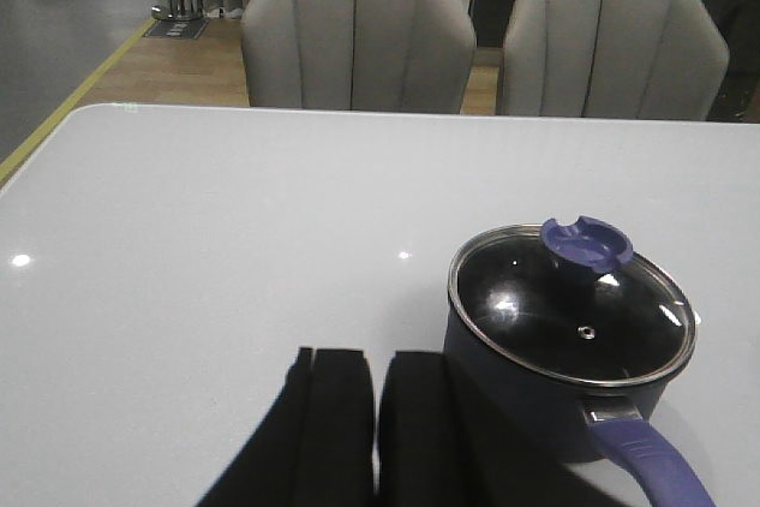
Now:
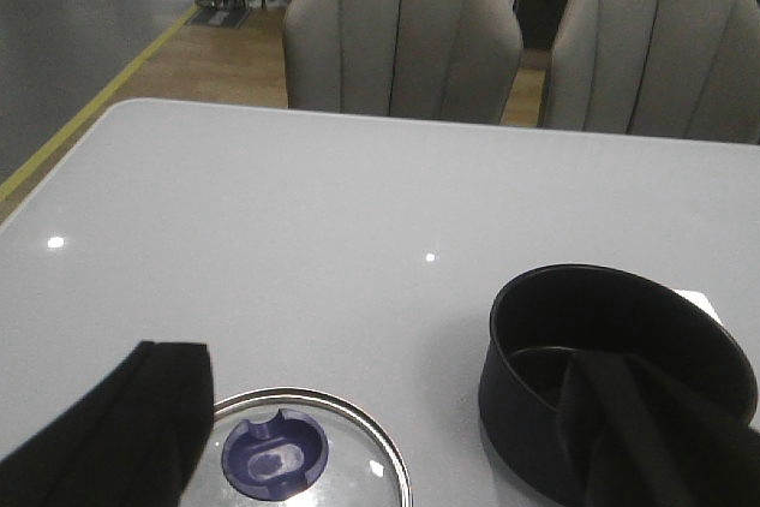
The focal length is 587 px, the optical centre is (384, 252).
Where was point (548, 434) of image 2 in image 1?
[506, 383]
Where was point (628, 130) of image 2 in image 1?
[582, 118]
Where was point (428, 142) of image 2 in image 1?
[387, 133]
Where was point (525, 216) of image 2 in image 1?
[483, 197]
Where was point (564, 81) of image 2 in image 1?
[518, 72]
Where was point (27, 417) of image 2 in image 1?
[3, 405]
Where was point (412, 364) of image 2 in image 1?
[379, 336]
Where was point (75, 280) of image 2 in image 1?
[44, 276]
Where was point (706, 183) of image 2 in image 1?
[653, 160]
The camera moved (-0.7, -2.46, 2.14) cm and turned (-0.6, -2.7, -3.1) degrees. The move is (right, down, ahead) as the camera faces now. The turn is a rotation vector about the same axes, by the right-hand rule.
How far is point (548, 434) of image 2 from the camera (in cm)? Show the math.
Match in image 1: (506, 383)
Lens distortion: small
With the camera's turn undone = (506, 383) rotated by (0.6, 2.7, 3.1) degrees = (528, 385)
Parallax in y = 385 - 434 = -49 px
Pixels from centre = 385 - 252 = 133 px
Depth = (focal length * move down - pixels from centre * move ahead) / parallax = (587 * (-2.46) - 133 * 2.14) / (-49) = (-1444.02 - 284.62) / (-49) = -1728.64 / (-49) = 35.3 cm
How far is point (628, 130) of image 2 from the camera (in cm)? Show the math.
Match in image 1: (582, 118)
Lens distortion: small
With the camera's turn undone = (582, 118) rotated by (0.6, 2.7, 3.1) degrees = (621, 121)
Parallax in y = 121 - 130 = -9 px, too small to triangulate
Estimated depth ≈ 132.0 cm
